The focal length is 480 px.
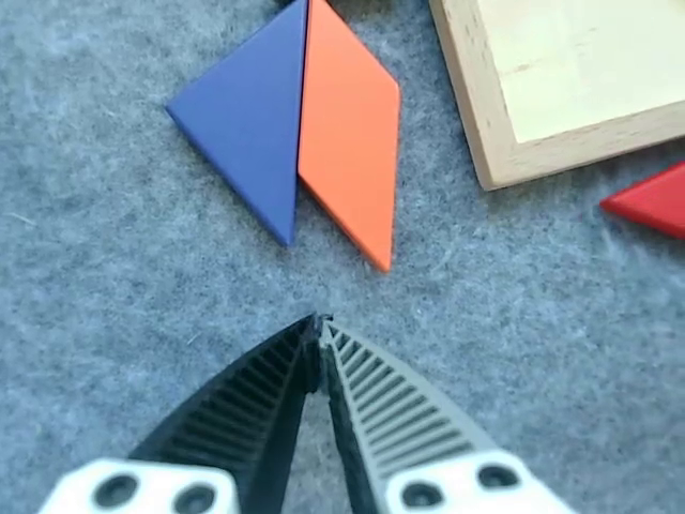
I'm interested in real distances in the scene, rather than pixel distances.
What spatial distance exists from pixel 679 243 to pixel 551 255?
37 mm

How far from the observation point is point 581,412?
13.3 centimetres

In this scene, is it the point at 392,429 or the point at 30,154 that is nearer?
the point at 392,429

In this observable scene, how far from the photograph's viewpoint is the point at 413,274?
0.131 meters

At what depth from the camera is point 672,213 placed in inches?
5.02

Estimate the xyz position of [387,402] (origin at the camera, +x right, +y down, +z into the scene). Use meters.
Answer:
(0.009, 0.027, 0.090)

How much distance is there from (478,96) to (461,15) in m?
0.022

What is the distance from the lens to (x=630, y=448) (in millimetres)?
134

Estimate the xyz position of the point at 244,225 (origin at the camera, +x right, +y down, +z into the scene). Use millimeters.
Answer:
(-26, -9, 128)

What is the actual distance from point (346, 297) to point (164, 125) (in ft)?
0.215

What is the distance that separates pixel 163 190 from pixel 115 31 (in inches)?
1.72

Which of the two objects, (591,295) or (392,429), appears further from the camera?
(591,295)

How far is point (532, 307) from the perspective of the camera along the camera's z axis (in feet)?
0.436

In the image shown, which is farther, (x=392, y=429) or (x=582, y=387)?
(x=582, y=387)

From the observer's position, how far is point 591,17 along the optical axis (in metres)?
0.135

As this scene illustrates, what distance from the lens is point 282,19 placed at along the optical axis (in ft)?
0.397

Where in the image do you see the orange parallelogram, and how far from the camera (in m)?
(349,150), 0.121 m

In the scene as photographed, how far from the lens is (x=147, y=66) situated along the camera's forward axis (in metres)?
0.127
